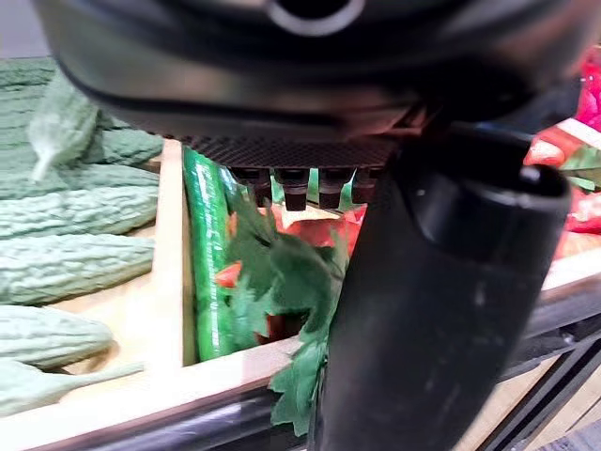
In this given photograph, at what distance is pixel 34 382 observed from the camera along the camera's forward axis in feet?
0.45

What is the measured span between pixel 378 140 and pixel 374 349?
45 mm

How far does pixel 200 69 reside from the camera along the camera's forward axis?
1.80 inches

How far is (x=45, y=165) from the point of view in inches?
8.26

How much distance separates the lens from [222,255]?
189mm

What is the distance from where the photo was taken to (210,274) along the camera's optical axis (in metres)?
0.18

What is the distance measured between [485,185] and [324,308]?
90 millimetres

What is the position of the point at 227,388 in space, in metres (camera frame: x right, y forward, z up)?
(-0.036, 0.116, -0.062)

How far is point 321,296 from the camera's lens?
0.12 metres

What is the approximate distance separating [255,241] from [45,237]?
17.4 centimetres

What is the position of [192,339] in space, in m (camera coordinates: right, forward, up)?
(-0.064, 0.148, -0.053)

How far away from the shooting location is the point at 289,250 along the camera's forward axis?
13.3cm

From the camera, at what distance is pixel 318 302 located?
4.86 inches

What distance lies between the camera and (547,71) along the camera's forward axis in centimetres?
4.4

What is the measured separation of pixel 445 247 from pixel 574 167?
1.052 ft

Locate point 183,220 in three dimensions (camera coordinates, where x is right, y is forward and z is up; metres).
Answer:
(-0.094, 0.202, 0.011)

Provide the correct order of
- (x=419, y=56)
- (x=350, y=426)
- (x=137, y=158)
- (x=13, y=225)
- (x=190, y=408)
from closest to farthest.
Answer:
(x=419, y=56), (x=350, y=426), (x=190, y=408), (x=13, y=225), (x=137, y=158)

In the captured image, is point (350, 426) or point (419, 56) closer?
point (419, 56)

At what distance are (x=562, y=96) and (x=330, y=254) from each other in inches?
3.93

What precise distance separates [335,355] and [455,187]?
2.00 inches

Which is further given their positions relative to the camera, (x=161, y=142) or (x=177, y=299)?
(x=161, y=142)

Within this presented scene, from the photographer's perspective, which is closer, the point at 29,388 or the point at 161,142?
the point at 29,388

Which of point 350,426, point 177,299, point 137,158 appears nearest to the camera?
point 350,426
